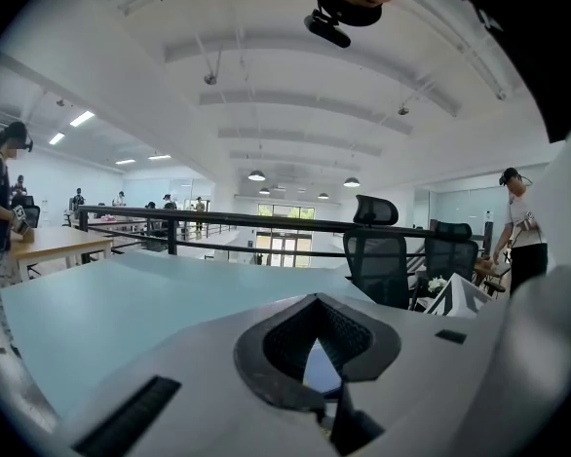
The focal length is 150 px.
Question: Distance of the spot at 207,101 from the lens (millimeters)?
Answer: 2469 mm

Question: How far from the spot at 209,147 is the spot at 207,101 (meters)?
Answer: 1.577 m

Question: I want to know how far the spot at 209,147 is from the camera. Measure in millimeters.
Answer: 3888 mm

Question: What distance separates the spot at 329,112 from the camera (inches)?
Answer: 113.3 in

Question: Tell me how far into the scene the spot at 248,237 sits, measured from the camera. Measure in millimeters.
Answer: 7257 mm

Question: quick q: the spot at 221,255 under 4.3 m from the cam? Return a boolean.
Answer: false

